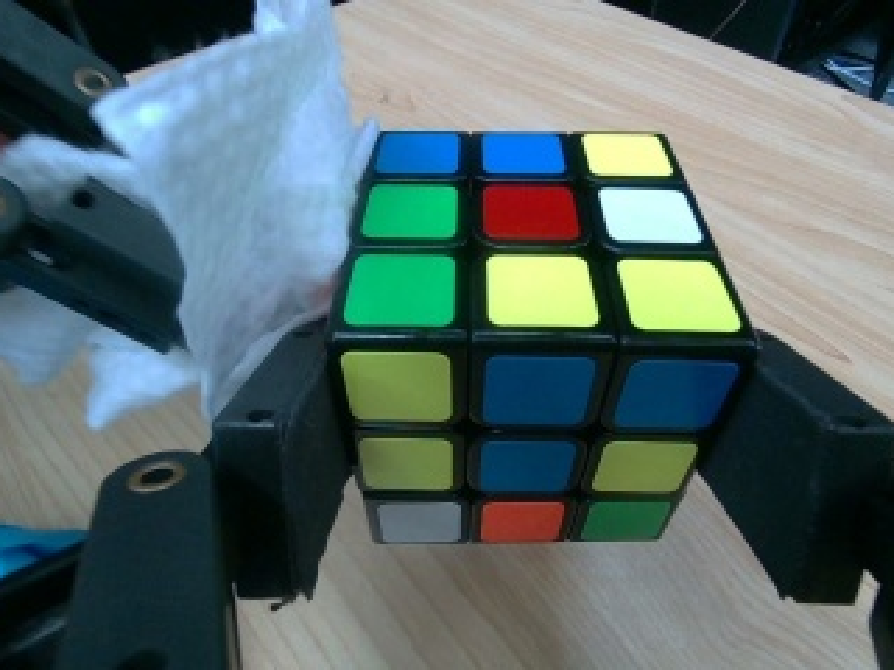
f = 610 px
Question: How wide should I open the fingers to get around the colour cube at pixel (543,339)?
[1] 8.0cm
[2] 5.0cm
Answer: 2

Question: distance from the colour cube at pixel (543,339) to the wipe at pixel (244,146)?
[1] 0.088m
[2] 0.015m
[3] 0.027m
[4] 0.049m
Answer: 4

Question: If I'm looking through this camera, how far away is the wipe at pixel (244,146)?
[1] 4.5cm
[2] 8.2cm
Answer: 2

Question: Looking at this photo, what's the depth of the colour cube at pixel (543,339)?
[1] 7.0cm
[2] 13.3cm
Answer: 1

